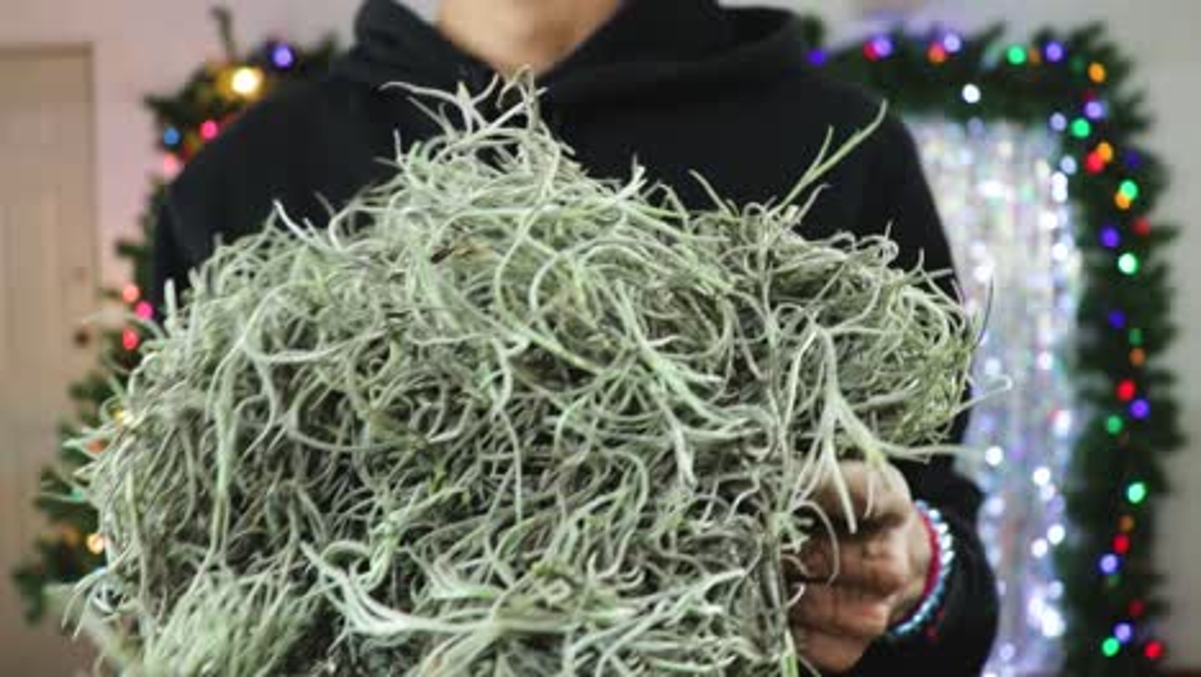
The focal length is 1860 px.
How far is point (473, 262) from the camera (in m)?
0.651
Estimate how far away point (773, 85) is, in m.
1.114
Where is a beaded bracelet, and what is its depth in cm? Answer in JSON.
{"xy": [932, 578], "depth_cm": 93.7}
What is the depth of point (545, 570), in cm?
60.2
